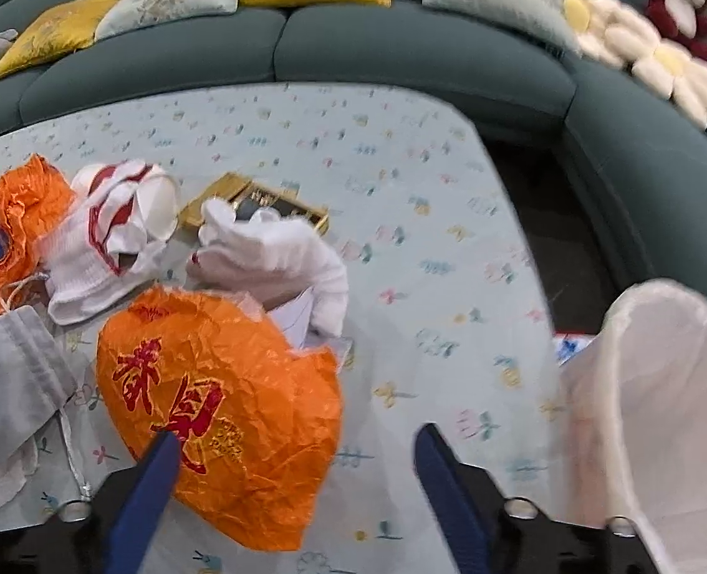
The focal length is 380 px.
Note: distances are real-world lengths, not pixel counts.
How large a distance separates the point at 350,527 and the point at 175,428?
0.091 metres

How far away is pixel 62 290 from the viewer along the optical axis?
0.641ft

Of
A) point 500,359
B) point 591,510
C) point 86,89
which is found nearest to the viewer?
point 591,510

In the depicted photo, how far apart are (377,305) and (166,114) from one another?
1.063 ft

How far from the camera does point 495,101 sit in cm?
75.8

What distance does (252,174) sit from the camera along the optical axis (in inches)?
11.46

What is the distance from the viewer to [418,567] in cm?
14.0

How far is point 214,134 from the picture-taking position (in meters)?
0.330

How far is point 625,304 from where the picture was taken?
8.11 inches

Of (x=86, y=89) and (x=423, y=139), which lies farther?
(x=86, y=89)

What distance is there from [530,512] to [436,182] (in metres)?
0.267

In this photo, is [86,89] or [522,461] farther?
[86,89]

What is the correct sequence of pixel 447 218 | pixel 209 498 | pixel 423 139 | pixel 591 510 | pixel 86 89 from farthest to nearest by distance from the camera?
1. pixel 86 89
2. pixel 423 139
3. pixel 447 218
4. pixel 591 510
5. pixel 209 498

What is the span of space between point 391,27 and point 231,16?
15.03 inches

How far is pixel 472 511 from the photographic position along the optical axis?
71mm

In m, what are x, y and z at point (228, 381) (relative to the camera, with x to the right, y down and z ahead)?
(-0.042, 0.032, 0.124)

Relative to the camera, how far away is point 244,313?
14.5 centimetres

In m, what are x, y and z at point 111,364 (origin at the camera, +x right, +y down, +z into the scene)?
(-0.108, 0.033, 0.147)

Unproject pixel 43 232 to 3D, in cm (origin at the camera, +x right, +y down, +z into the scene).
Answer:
(-19.2, -4.2, 18.6)

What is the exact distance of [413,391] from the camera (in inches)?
7.61

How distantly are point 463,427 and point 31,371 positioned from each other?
9.11 inches

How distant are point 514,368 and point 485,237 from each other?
0.101 m

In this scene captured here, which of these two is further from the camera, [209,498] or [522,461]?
[522,461]
